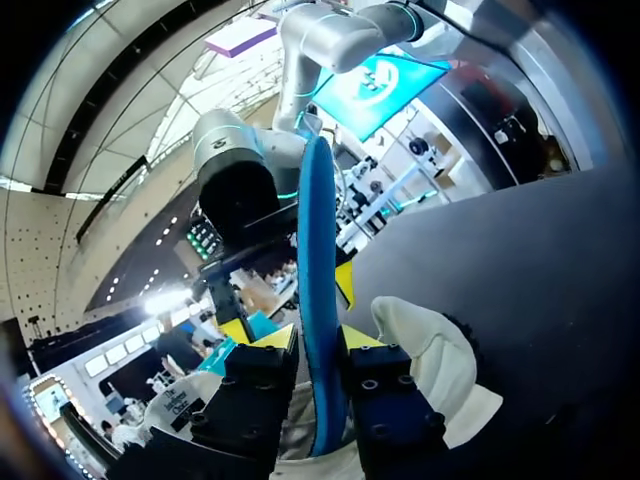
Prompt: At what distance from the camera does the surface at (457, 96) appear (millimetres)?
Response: 1025 mm

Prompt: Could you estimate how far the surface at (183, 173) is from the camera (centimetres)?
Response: 489.7 cm

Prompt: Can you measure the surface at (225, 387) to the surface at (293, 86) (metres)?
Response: 0.583 m

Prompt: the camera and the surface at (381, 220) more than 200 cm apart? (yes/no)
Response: yes

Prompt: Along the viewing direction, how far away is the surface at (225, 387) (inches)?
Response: 2.4 in

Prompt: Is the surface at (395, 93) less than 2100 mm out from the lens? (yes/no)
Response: yes

